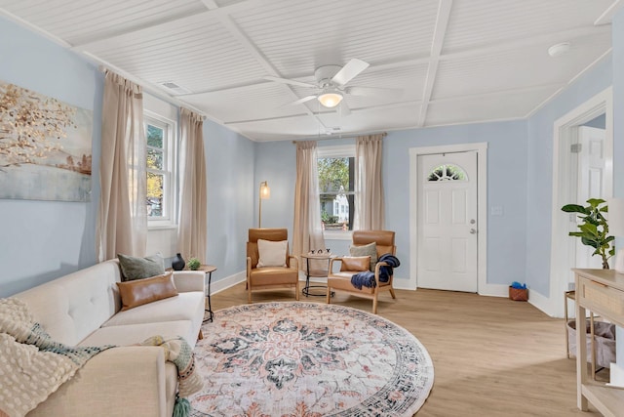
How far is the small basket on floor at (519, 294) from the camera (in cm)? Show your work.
Endpoints: (508, 293), (528, 293)
Physical span ≈ 27.2 cm
Span in pixels = 528 − 508 = 20 px
Focal length ≈ 300 px
Distance from the camera = focal length × physical span / span in pixels = 300 × 27.2 / 20 = 408.0 cm
